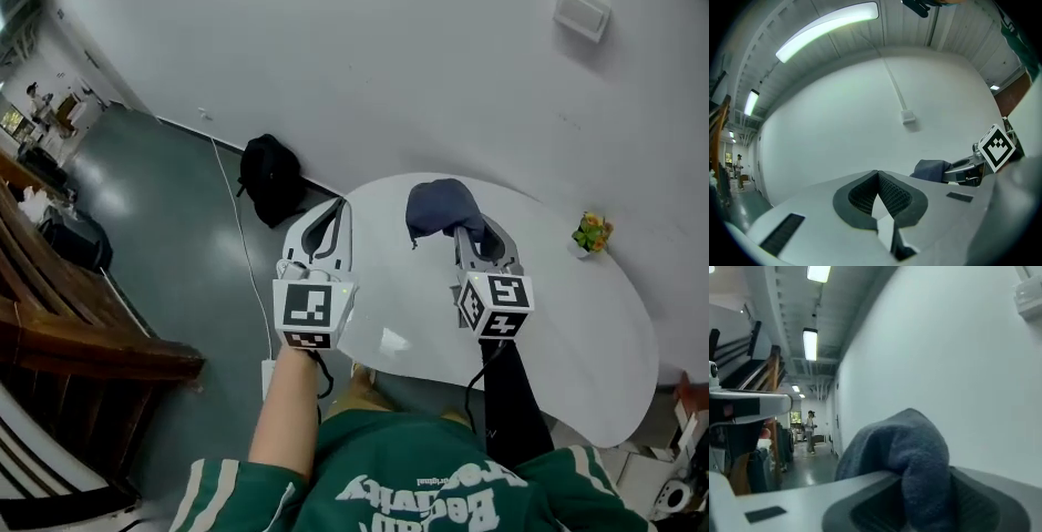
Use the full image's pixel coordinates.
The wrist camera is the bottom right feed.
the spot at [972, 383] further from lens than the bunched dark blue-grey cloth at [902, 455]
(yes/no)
Yes.
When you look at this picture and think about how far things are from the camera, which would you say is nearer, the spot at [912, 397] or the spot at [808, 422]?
Between the spot at [912, 397] and the spot at [808, 422], the one closer to the camera is the spot at [912, 397].
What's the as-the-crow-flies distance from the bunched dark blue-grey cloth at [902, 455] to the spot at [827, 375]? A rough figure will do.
The direct distance between the bunched dark blue-grey cloth at [902, 455] and the spot at [827, 375] works out to 4.60 metres.
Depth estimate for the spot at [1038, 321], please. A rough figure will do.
From the lens, the spot at [1038, 321] is about 0.19 metres away.
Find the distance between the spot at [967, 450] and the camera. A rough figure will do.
In this image, the depth of the spot at [967, 450] is roughly 0.41 metres.
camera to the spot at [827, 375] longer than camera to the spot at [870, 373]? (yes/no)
Yes.
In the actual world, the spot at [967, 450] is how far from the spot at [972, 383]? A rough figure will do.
In the real scene, the spot at [967, 450] and the spot at [972, 383] are separated by 0.22 metres, point to point.
